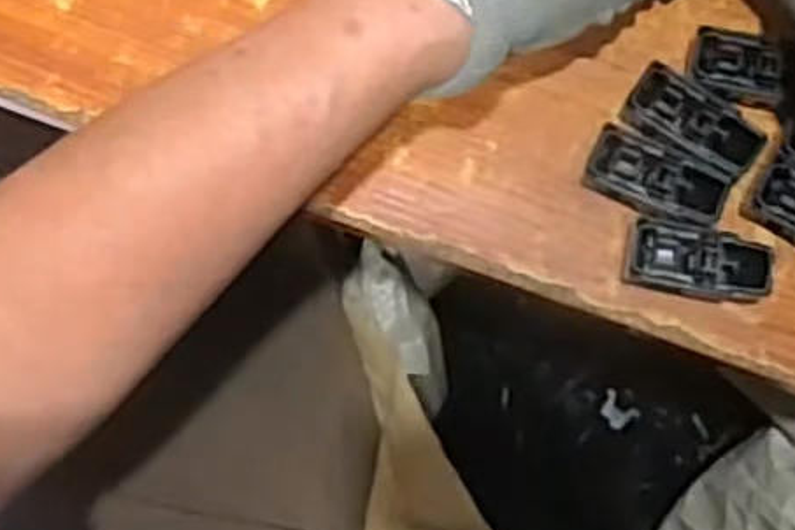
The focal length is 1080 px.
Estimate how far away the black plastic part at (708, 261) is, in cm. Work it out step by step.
Opposite edges: (626, 252), (773, 275)
True size ≈ 5.3 cm
Size in the image = sqrt((773 - 626)^2 + (275 - 252)^2) = 149 px
Distance = focal length * true size / size in the image = 1080 * 5.3 / 149 = 38.4 cm
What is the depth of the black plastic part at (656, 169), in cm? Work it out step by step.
Opposite edges: (590, 150), (721, 214)
True size ≈ 5.3 cm
Size in the image = sqrt((721 - 590)^2 + (214 - 150)^2) = 146 px
Distance = focal length * true size / size in the image = 1080 * 5.3 / 146 = 39.2 cm
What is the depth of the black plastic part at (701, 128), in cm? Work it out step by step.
Opposite edges: (632, 87), (756, 161)
True size ≈ 5.2 cm
Size in the image = sqrt((756 - 632)^2 + (161 - 87)^2) = 144 px
Distance = focal length * true size / size in the image = 1080 * 5.2 / 144 = 39.0 cm
